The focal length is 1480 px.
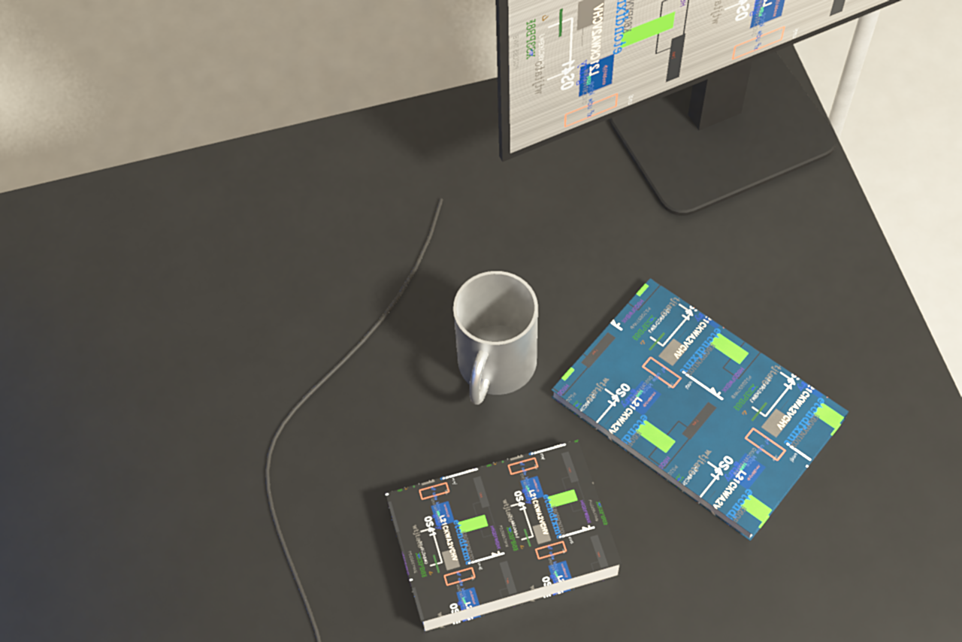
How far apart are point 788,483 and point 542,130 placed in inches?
16.98

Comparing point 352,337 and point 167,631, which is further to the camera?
point 352,337

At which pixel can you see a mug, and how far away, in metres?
(495, 320), 1.560 metres

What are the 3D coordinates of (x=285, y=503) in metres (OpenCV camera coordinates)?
(-0.196, 0.182, 1.483)

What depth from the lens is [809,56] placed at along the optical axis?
266.2 cm

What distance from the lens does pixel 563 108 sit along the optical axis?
149.7cm

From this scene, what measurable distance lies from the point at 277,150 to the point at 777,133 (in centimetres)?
56.6

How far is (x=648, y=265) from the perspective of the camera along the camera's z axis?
5.263 feet

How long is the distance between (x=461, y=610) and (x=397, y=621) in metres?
0.071

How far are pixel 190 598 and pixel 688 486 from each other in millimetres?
499

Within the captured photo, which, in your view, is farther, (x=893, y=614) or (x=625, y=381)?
(x=625, y=381)

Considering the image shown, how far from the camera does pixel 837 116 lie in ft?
8.175

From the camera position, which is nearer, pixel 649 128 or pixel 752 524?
pixel 752 524

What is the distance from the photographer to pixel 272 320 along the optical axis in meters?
1.583

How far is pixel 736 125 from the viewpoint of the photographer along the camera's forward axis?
1.678m

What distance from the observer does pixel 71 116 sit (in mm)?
2638

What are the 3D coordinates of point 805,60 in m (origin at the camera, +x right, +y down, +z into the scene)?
(0.581, -0.467, 2.657)

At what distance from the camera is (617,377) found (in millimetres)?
1521
